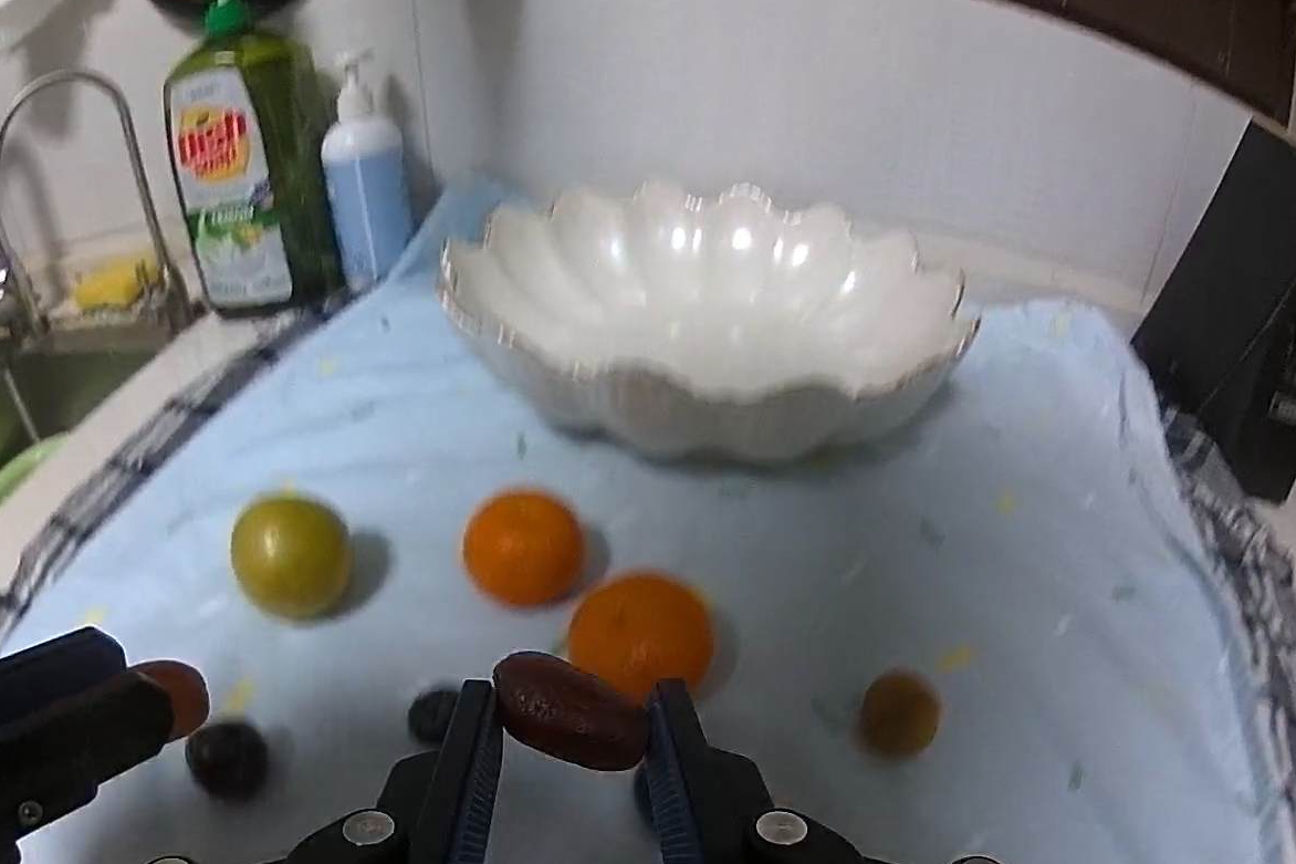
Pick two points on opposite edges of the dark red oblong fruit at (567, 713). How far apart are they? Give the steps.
Physical size ≈ 1.7 cm
Endpoints: (547, 755), (587, 673)
Size in pixels = sqrt((587 - 547)^2 + (755 - 673)^2) = 91 px
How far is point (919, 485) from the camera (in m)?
0.29
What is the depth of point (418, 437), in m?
0.33
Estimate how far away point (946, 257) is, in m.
0.43
